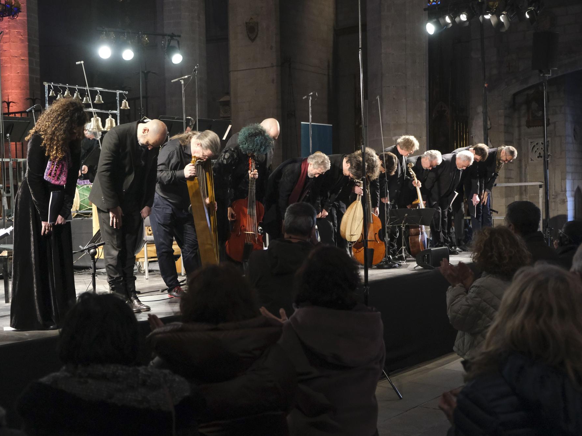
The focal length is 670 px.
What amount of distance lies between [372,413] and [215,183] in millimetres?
3725

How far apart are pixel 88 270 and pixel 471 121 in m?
11.9

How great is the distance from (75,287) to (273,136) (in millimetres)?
2547

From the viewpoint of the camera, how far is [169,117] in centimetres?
1118

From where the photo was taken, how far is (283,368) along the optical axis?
2396mm

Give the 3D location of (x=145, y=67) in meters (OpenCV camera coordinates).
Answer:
(-3.67, -3.82, 16.98)

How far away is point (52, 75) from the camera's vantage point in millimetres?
21023

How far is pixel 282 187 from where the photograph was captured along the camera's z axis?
22.0 feet

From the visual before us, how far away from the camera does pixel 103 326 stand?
1850mm

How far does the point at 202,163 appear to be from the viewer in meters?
5.68

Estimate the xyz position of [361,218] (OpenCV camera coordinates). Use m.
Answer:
(0.78, 0.00, 7.56)

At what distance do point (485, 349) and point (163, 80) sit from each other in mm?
19297

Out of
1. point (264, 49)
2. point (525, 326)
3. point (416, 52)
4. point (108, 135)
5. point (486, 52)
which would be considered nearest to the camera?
point (525, 326)

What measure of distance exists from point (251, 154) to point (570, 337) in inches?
186

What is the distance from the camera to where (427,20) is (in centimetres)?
1182

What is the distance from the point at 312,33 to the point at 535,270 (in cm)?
1620

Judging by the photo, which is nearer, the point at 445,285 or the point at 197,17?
the point at 445,285

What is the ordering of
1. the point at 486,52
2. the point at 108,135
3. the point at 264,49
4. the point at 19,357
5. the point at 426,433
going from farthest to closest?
the point at 486,52 > the point at 264,49 > the point at 108,135 > the point at 426,433 > the point at 19,357

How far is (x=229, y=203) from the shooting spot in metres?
6.24

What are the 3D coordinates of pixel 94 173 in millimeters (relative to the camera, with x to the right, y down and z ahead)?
(-3281, -750, 11223)

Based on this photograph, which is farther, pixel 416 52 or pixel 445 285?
pixel 416 52

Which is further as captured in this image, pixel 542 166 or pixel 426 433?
pixel 542 166

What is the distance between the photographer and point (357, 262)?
9.26 feet
